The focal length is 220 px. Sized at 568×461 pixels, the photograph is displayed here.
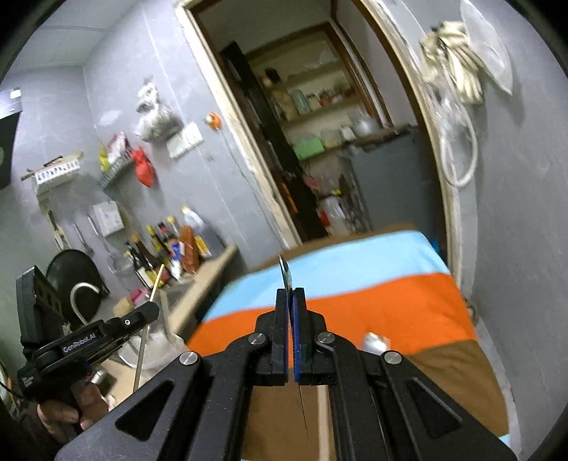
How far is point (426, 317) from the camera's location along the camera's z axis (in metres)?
0.262

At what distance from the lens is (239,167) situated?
792 millimetres

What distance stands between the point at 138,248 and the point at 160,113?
0.579 meters

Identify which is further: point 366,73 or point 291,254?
point 366,73

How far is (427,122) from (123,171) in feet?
4.466

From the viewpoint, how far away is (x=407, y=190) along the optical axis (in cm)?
105.2

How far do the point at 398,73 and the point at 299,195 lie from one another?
1.120 metres

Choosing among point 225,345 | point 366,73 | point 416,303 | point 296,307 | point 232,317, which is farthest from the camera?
point 366,73

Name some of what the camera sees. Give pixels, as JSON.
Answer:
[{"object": "thin metal utensil", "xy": [285, 272]}]

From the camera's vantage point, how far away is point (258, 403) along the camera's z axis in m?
0.246

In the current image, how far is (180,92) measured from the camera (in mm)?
666

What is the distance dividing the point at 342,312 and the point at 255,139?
71.6 cm

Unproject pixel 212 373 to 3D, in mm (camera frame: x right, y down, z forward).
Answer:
(-25, 45, 61)

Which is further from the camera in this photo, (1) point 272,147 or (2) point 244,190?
(1) point 272,147

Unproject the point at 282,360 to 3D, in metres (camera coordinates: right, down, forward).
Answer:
(-0.001, 0.042, 0.068)

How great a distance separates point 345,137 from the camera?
171.6 centimetres

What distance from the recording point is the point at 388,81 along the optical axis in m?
1.072

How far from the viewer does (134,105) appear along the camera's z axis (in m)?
0.701
